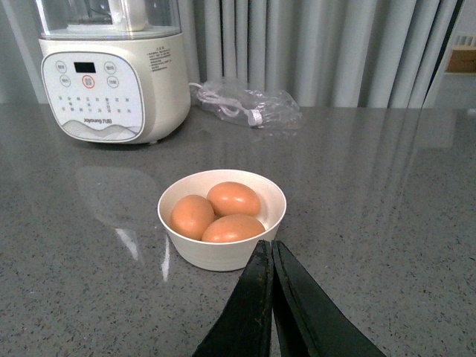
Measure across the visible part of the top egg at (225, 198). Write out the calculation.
True size ≈ 5.3 cm
Endpoints: (207, 198), (259, 198)
Apparent size = 259 - 207 = 52 px
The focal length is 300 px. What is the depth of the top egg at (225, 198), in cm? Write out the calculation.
Depth = focal length · true size / apparent size = 300 · 5.3 / 52 = 30.6 cm
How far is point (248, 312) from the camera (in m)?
0.067
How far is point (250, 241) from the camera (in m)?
0.232
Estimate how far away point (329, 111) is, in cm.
66.3
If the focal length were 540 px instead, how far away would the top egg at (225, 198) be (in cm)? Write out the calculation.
Depth = focal length · true size / apparent size = 540 · 5.3 / 52 = 55.0 cm
